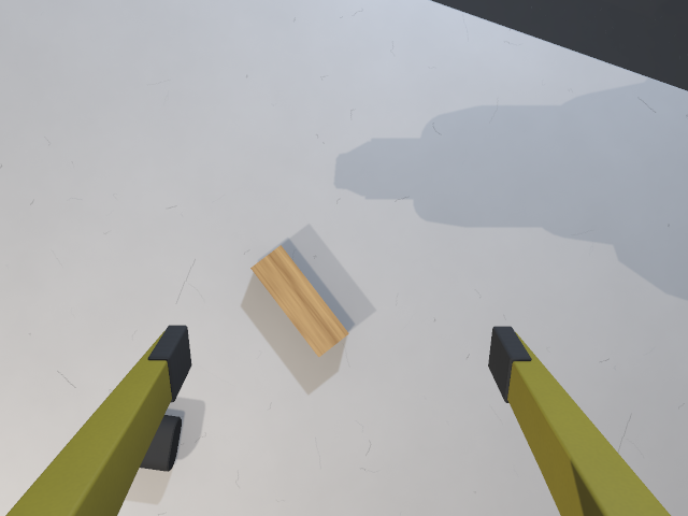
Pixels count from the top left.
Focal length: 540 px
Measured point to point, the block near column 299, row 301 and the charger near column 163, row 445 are 137 millimetres apart.
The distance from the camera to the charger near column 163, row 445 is 374 millimetres.
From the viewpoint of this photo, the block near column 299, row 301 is 387 millimetres away.
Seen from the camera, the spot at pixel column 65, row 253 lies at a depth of 405 millimetres.
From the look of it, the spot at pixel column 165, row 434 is 374 millimetres from the camera.
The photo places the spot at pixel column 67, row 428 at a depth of 394 millimetres.
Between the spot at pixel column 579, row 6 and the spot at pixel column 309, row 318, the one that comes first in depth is the spot at pixel column 309, row 318.
